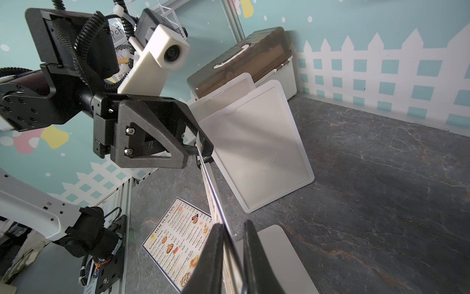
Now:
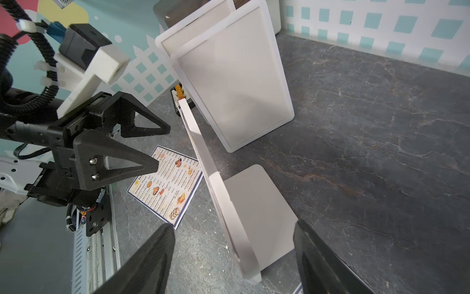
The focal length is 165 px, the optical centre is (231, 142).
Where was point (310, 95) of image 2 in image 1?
[330, 157]
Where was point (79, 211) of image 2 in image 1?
[94, 262]
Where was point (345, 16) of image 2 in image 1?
[358, 83]
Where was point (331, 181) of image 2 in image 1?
[363, 262]
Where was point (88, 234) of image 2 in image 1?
[97, 292]
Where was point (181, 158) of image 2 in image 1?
[197, 213]
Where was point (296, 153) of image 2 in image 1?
[319, 221]
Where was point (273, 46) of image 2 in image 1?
[289, 117]
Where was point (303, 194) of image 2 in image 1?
[331, 275]
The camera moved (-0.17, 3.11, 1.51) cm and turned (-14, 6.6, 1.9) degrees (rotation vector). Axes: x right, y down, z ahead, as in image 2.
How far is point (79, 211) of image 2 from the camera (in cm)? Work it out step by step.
Same point in image 1: (94, 262)
Lens distortion: small, but non-square pixels can throw off triangulation
Depth by eye ≈ 46.0 cm
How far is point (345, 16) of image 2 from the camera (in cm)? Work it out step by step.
Same point in image 1: (358, 83)
Lens distortion: small, but non-square pixels can throw off triangulation
Depth by eye ≈ 41.2 cm
